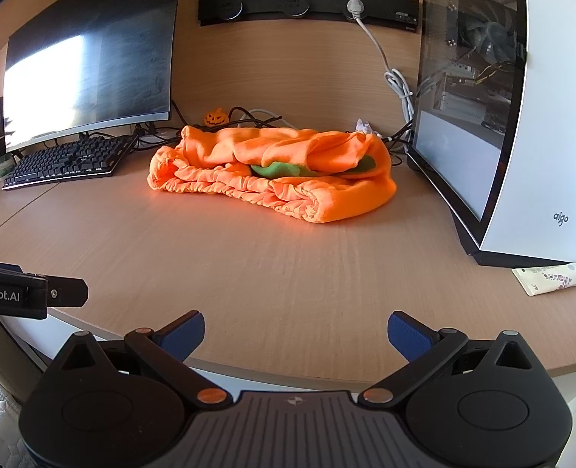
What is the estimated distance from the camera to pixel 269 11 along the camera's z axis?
46.1 centimetres

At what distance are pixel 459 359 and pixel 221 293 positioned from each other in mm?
188

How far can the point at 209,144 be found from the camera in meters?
0.419

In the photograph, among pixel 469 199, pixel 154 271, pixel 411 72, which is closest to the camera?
pixel 154 271

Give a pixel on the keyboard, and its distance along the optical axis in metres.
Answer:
(65, 161), 0.450 metres

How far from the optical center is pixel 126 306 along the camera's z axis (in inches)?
8.03

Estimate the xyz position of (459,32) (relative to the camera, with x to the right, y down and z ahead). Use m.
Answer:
(0.243, -0.298, 0.279)

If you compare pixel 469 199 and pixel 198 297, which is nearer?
pixel 198 297

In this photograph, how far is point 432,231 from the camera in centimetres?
31.2

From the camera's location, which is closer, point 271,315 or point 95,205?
point 271,315

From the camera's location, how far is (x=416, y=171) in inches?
19.30

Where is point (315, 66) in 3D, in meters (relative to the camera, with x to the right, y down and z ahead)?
(0.056, -0.360, 0.534)

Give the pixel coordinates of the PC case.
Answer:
(538, 142)

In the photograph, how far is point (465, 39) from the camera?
0.889 feet

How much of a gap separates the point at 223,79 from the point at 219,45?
0.089m

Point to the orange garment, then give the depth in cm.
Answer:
(277, 172), 35.9 cm

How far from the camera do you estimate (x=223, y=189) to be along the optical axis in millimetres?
362

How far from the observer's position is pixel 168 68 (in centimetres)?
41.0

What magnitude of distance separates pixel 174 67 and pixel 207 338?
656 mm

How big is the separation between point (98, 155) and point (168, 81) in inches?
7.91
